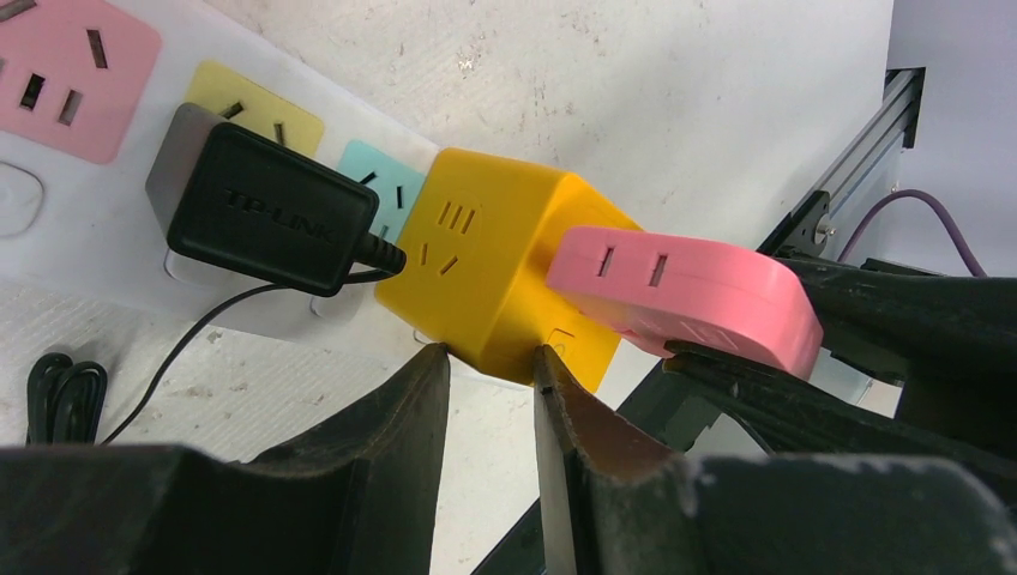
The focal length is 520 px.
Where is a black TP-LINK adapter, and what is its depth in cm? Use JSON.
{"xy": [263, 215], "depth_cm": 9.6}
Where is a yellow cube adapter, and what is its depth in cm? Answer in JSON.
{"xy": [499, 204], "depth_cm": 14.5}
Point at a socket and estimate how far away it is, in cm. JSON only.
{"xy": [79, 50], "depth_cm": 11.4}
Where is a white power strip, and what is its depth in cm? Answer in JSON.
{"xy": [83, 244], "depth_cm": 12.8}
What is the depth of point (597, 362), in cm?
16.3
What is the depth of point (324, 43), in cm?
16.9
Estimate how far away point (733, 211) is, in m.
0.38
